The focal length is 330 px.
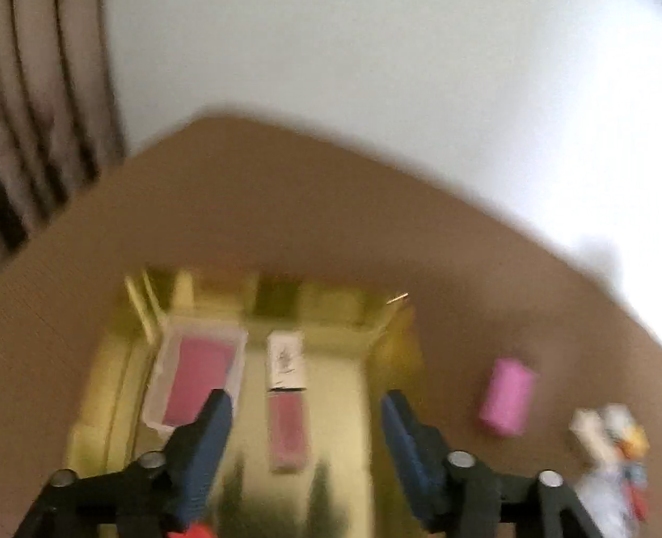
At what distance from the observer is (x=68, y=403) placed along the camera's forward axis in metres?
0.162

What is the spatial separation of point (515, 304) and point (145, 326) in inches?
14.05

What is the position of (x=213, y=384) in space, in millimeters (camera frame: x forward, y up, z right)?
(181, -69, -71)

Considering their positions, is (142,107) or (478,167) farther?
(142,107)

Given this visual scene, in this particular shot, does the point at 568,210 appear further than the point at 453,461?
Yes

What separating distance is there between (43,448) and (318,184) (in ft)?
1.236

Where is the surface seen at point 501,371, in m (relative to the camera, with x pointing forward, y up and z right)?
(0.254, -0.086, 0.154)

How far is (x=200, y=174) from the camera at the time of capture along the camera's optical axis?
1.161 feet

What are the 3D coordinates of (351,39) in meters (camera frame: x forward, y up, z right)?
(0.358, 0.308, 0.032)

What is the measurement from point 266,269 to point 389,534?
9.02 inches

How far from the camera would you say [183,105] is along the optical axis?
0.510 meters

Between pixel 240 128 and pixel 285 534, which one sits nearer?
pixel 285 534

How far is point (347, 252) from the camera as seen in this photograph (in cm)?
31.7

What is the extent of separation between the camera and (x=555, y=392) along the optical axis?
0.849 ft

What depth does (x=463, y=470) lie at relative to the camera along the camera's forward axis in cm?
6.9

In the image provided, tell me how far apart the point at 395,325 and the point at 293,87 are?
0.390 m

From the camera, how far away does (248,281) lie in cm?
21.9

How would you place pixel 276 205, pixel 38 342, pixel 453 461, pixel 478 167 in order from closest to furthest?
pixel 453 461 → pixel 38 342 → pixel 276 205 → pixel 478 167

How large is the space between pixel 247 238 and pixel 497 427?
279mm

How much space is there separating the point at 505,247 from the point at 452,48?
0.859 feet

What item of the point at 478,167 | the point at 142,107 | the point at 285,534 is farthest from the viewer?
the point at 142,107

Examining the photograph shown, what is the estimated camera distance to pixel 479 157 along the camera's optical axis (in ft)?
1.310

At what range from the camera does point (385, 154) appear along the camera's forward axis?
0.461 meters
